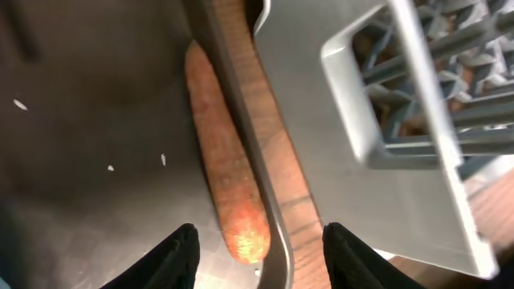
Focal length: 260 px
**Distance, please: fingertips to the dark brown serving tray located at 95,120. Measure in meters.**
approx 0.109 meters

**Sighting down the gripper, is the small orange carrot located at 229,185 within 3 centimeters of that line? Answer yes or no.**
yes

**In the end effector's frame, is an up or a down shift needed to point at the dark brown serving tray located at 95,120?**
It's up.

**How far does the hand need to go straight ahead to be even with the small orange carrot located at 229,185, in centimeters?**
Estimated 4.6 centimeters.

